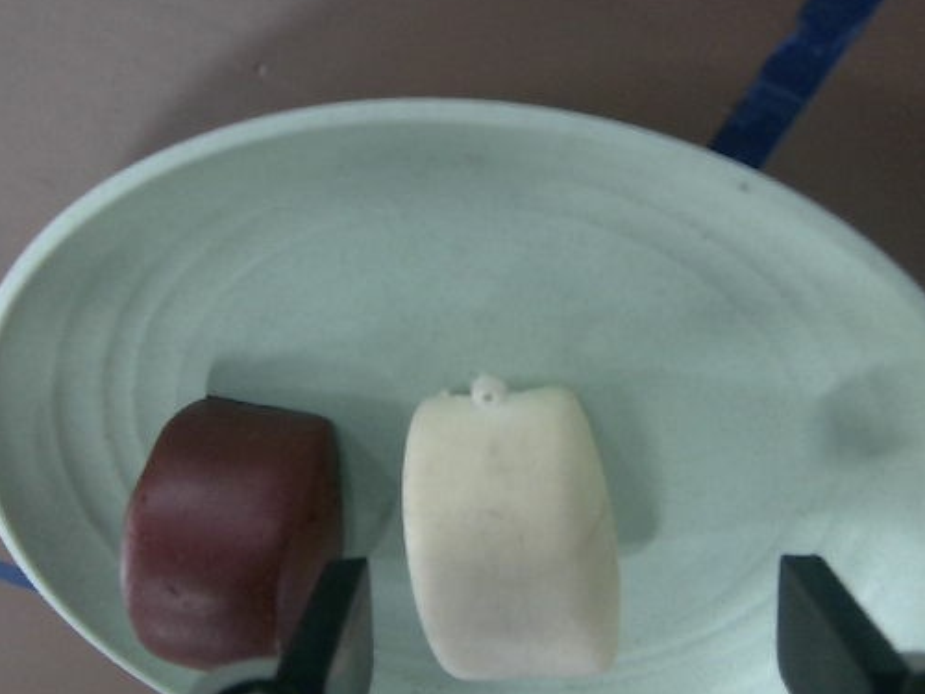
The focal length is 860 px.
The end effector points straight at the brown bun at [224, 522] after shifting 6.5 cm to the left and 1.3 cm up.
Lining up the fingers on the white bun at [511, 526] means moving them 1.1 cm to the left and 1.6 cm up.
